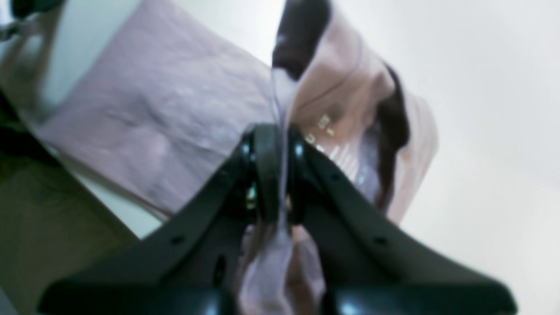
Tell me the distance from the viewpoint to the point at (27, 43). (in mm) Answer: ~226 millimeters
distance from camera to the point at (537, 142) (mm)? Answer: ~229 millimeters
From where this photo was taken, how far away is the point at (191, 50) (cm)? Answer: ~22.8 centimeters
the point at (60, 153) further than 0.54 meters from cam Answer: nope
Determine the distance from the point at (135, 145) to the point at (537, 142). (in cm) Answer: ~38.4 centimeters
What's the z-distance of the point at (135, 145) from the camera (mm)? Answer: ~222 millimeters
